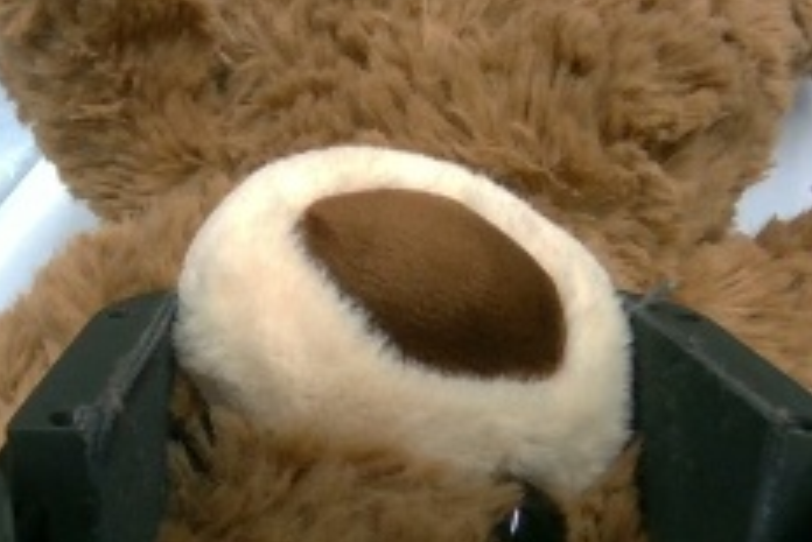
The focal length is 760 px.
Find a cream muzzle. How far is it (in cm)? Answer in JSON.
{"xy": [407, 295], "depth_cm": 9.6}
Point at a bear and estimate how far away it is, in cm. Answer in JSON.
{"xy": [495, 33], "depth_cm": 16.2}
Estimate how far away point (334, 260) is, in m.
0.101
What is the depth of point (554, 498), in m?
0.091
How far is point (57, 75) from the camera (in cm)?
17.7
